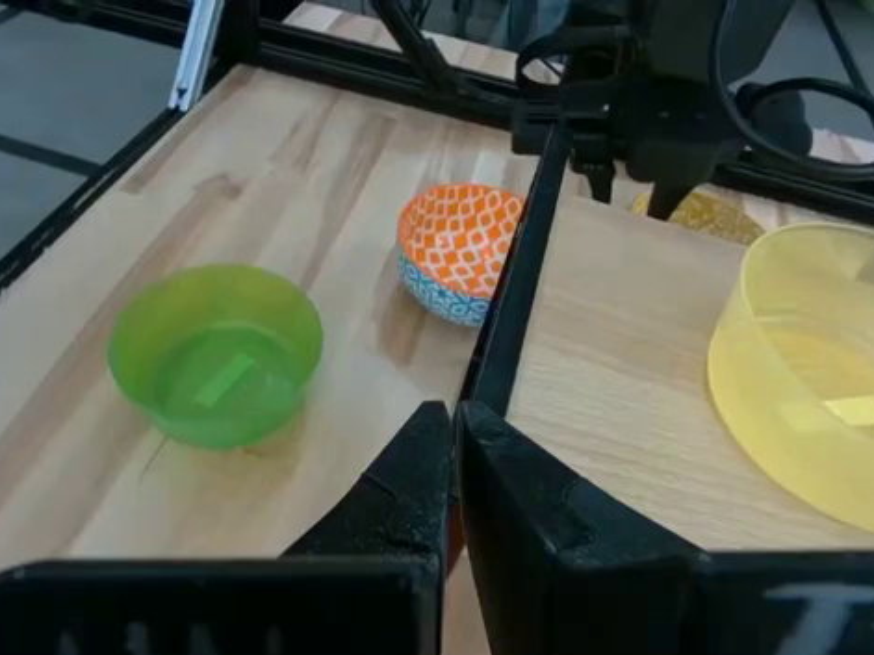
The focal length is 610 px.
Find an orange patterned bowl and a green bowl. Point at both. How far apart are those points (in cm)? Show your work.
Orange patterned bowl: pixel (457, 221), depth ≈ 46.4 cm
Green bowl: pixel (218, 333), depth ≈ 40.2 cm
Difference in the image plane ≈ 18.5 cm
Depth difference = 46.4 - 40.2 = 6.2 cm
Distance = sqrt(difference in the image plane^2 + depth difference^2) = sqrt(18.5^2 + 6.2^2) = 19.5 cm
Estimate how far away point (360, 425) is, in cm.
37.5
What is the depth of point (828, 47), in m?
3.434
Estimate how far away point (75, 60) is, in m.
2.293
